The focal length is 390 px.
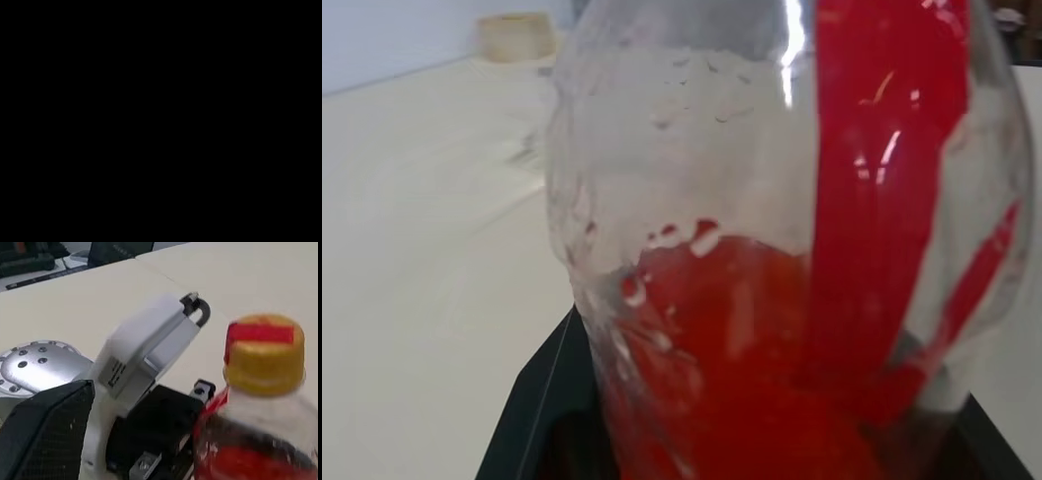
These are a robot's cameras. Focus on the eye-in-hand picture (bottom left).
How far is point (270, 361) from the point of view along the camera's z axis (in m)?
0.13

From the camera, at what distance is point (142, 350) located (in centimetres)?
16.2

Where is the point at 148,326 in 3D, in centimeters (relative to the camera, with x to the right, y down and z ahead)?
(-0.4, -1.5, 16.6)

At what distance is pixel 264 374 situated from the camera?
135 mm

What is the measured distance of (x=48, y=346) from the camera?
249 mm

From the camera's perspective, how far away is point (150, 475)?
19.3 cm

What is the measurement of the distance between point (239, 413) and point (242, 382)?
0.02m

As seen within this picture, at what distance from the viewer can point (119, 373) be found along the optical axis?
6.72 inches

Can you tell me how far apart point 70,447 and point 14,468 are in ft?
0.08

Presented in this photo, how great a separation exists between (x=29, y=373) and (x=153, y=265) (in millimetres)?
534

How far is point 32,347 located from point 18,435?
187 mm

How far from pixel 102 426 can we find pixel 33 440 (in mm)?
137

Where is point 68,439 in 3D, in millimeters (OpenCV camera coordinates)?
(-19, 17, 85)

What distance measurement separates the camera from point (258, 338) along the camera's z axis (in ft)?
0.44

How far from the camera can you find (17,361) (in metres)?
0.24

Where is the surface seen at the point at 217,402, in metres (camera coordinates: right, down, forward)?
(0.026, 0.018, 0.171)

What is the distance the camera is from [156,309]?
0.17 meters

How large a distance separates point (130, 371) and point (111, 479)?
0.308 ft
